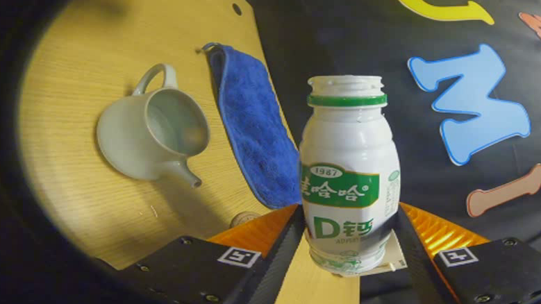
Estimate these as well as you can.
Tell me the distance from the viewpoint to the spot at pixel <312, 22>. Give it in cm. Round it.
49

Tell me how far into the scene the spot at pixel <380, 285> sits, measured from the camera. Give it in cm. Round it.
50

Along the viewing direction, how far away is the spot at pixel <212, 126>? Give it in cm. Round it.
27

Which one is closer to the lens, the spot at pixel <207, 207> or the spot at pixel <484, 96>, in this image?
spot at pixel <207, 207>

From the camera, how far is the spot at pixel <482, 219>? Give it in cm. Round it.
37

